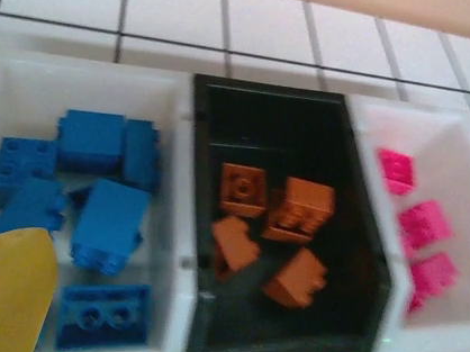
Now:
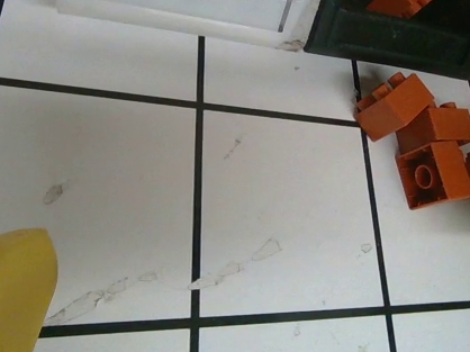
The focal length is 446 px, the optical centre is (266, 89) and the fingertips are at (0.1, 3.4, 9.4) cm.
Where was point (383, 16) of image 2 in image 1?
[255, 346]
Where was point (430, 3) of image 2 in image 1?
[324, 288]
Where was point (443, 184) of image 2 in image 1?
out of view
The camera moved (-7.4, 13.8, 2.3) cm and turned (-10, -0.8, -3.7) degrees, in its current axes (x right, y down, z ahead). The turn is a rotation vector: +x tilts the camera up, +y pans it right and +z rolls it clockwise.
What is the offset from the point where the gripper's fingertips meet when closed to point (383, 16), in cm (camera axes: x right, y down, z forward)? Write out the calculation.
Match in image 1: (255, 346)
Lens distortion: small
Corrected for the turn = (255, 346) rotated by (10, 0.8, 3.7) degrees = (249, 250)
Parallax in y = 250 - 16 = 234 px
Pixels from centre = 250 - 89 = 161 px
Depth = (focal length × move down - pixels from centre × move ahead) / parallax = (446 × 13.8 - 161 × 2.3) / 234 = (6154.8 - 370.3) / 234 = 5784.5 / 234 = 24.7 cm
Right of the camera = (x - centre x) × depth / focal length = (383 - 266) × 24.7 / 446 = 6.5 cm
Down from the camera = (y - centre y) × depth / focal length = (16 - 89) × 24.7 / 446 = -4.0 cm
From the fingertips = (right, down, depth) - fingertips = (6.5, -4.0, 24.7) - (0.1, 3.4, 9.4) = (6.4, -7.4, 15.3) cm
Between the fingers? no
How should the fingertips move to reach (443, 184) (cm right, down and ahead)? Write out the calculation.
Match in image 1: out of view, so can't triangulate
Estimated depth ≈ 23.2 cm
Right of the camera = (x - centre x) × depth / focal length = (443 - 266) × 23.2 / 446 = 9.2 cm
Down from the camera = (y - centre y) × depth / focal length = (184 - 89) × 23.2 / 446 = 4.9 cm
From the fingertips = (right, down, depth) - fingertips = (9.2, 4.9, 23.2) - (0.1, 3.4, 9.4) = (9.1, 1.5, 13.8) cm
Between the fingers? no
